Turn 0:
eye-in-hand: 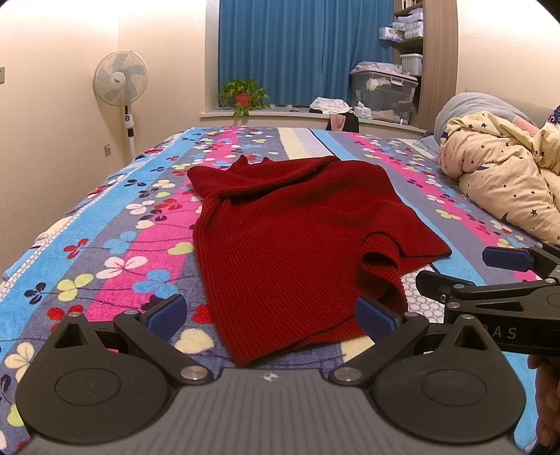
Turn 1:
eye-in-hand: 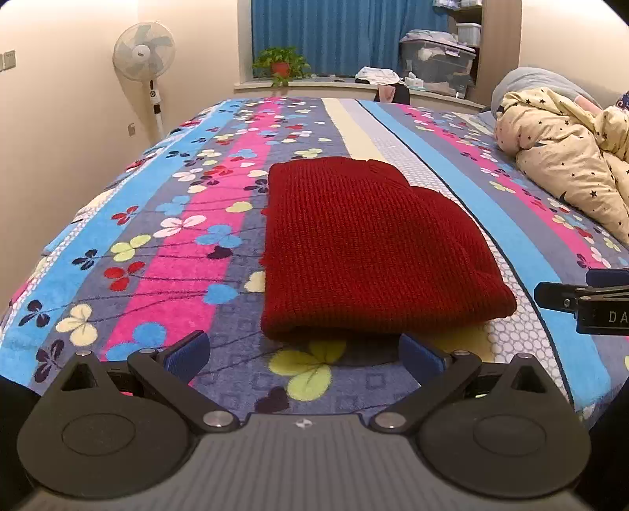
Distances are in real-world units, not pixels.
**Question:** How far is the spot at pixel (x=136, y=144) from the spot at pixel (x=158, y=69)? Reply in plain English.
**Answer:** Straight-line distance, the spot at pixel (x=136, y=144) to the spot at pixel (x=158, y=69): 2 feet.

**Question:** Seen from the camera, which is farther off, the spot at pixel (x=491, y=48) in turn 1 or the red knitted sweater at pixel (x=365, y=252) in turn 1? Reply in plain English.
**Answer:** For the spot at pixel (x=491, y=48) in turn 1 versus the red knitted sweater at pixel (x=365, y=252) in turn 1, the deeper object is the spot at pixel (x=491, y=48) in turn 1.

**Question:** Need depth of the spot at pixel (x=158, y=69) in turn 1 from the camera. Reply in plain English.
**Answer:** Looking through the camera, the spot at pixel (x=158, y=69) in turn 1 is about 5 feet away.

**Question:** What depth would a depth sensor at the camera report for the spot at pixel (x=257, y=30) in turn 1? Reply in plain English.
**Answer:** Seen from the camera, the spot at pixel (x=257, y=30) in turn 1 lies at a depth of 7 feet.

